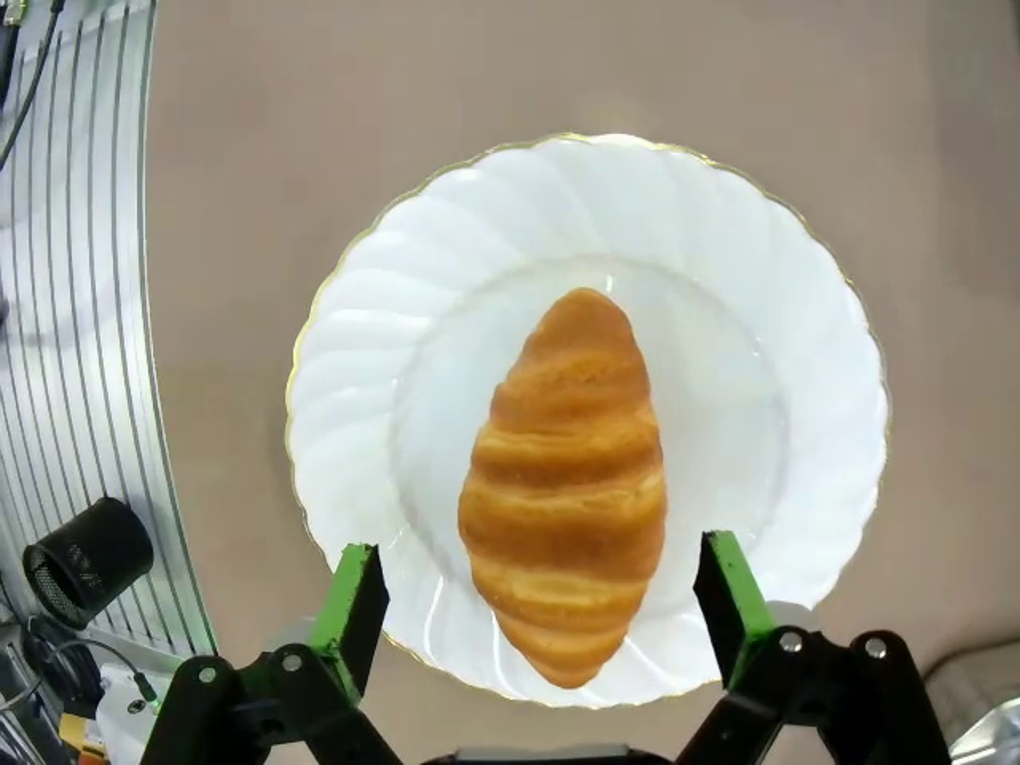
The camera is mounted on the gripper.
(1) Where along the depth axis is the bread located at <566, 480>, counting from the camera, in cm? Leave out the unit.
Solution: 16.4
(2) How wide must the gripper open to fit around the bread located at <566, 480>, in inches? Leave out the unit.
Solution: 2.5
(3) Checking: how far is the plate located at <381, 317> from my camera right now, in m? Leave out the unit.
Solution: 0.193
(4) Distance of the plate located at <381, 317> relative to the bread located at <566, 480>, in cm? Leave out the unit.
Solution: 8.4
